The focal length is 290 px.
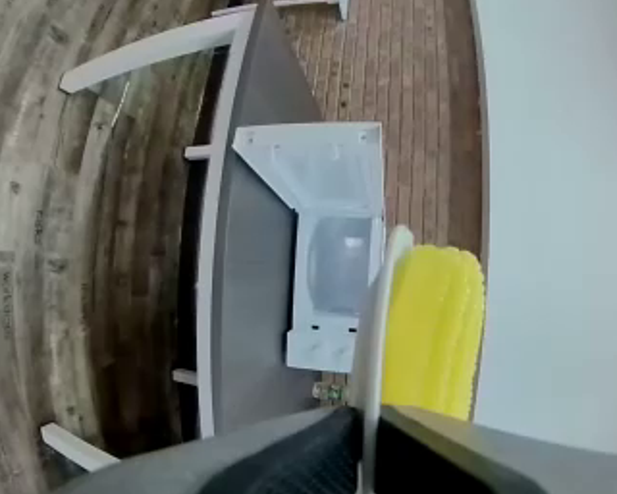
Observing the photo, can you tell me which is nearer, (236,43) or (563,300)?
(236,43)

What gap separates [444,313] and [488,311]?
1.07 m

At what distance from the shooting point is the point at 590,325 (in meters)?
0.82

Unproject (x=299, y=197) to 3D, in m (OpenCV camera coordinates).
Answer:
(-0.022, -0.117, 0.697)

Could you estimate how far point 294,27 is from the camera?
4.766ft

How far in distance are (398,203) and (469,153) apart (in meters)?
0.41

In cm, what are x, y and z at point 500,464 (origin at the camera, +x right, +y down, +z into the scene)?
(4.5, 5.4, 5.0)

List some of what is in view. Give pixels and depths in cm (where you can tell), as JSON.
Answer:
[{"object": "corn", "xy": [438, 330], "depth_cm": 12.2}, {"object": "plate", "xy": [371, 338]}]

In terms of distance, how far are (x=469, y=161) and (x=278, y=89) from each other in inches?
36.70

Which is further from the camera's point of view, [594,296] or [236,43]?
[594,296]

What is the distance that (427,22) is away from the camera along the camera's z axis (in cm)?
126.3

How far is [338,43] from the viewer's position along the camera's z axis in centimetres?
137.3

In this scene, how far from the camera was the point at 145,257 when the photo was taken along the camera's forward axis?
4.036 ft

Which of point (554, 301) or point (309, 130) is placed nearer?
point (309, 130)

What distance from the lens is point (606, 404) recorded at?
0.75 metres

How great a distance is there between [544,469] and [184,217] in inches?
62.71

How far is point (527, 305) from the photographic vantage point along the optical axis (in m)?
0.92

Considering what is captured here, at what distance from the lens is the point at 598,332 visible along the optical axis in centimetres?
80.8
